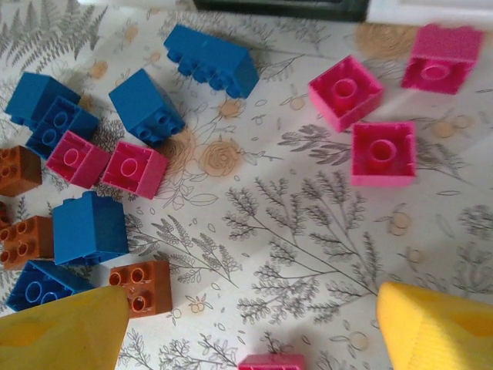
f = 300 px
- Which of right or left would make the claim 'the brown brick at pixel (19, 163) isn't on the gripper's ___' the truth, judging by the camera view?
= right
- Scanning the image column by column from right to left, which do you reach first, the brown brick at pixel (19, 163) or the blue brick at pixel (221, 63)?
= the blue brick
